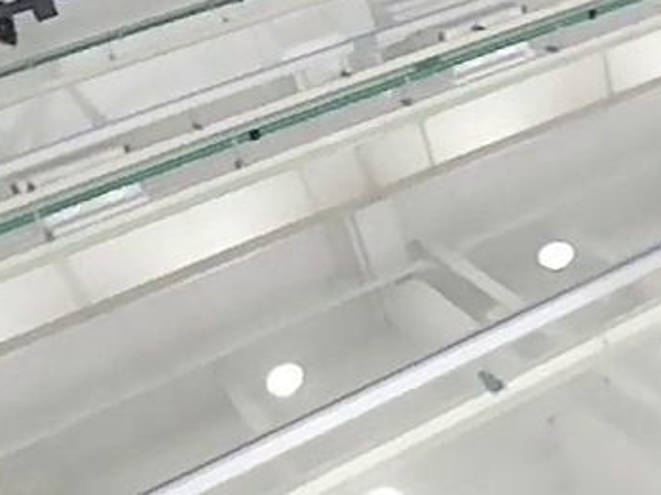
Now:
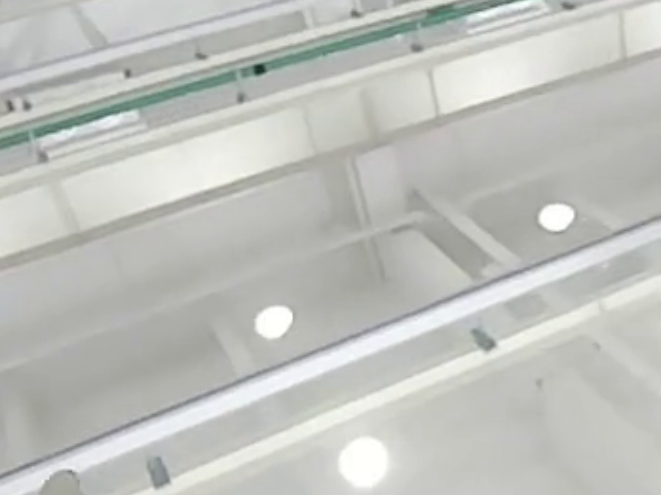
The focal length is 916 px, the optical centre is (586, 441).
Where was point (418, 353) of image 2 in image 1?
[428, 400]
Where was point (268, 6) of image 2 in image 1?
[259, 73]
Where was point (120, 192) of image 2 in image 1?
[127, 264]
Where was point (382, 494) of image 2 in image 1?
out of view
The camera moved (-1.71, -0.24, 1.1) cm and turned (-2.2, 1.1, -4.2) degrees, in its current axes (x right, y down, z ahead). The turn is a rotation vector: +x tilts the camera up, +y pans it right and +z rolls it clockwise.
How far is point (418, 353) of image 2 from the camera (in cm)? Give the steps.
In image 1: (428, 400)
Lens distortion: small
With the camera's turn undone = (428, 400) rotated by (2.2, -1.1, 4.2) degrees = (414, 352)
Disparity in x = 414 - 418 = -4 px, too small to triangulate
Estimated depth ≈ 439.5 cm
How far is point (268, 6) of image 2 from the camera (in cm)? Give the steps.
In image 1: (259, 73)
Lens distortion: too large to triangulate
Estimated depth ≈ 433.2 cm
